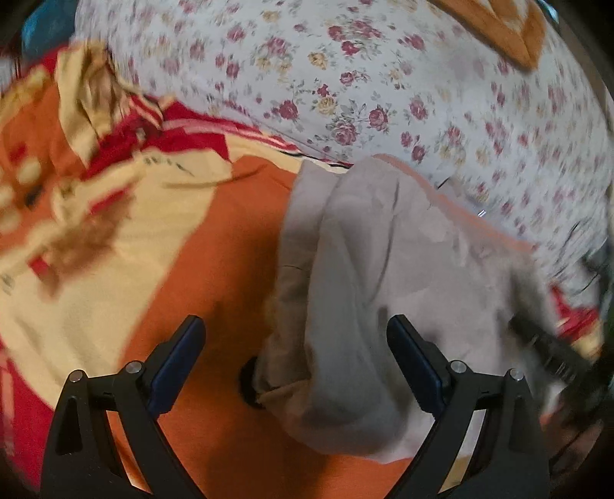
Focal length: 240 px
The spot at (306,287): more than 7 inches from the lens or not? no
Range to the spot at (323,101) in inches? Tell me briefly. About 9.5 inches from the camera.
Distance between the spot at (244,226) and the spot at (160,144) please
Measure in inches. Tell me briefly. Estimated: 6.4 inches.
Does the spot at (184,426) or the spot at (444,169) sit farther from the camera? Answer in a sentence. The spot at (444,169) is farther.
